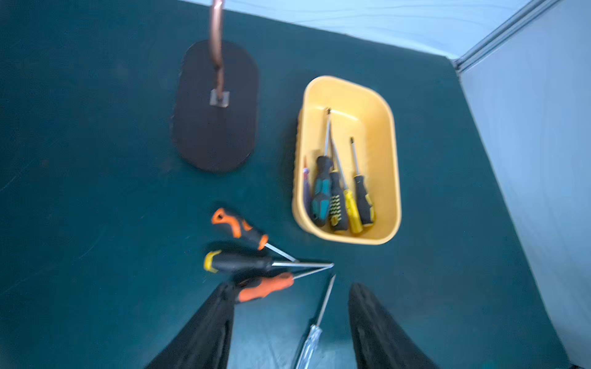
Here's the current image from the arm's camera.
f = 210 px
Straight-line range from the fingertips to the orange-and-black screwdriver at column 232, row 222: one hundred ninety-eight millimetres.
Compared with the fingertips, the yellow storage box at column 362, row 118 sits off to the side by one hundred thirty-three millimetres to the right.
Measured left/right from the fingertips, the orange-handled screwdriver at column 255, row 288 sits forty-eight millimetres to the left.
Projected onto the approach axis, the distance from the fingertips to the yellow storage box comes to three hundred forty-five millimetres.
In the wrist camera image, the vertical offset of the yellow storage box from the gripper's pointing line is eight millimetres up.
